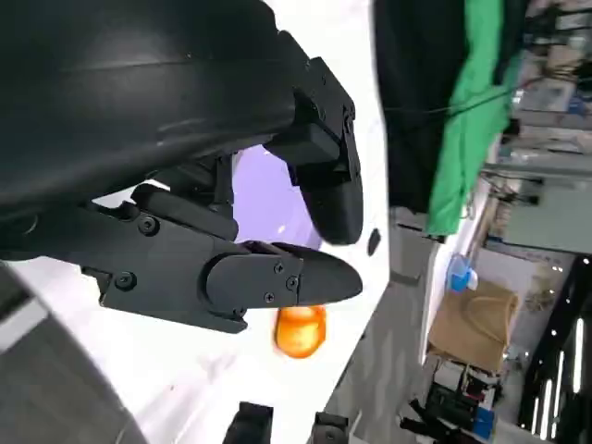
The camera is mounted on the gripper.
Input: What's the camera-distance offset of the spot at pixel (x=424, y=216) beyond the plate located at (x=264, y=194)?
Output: 57.2 cm
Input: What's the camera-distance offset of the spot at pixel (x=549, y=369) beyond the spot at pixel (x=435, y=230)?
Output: 452.9 cm
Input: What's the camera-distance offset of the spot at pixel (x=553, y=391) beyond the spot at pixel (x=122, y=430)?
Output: 412.8 cm
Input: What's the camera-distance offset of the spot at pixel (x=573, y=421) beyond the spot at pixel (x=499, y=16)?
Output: 412.0 cm
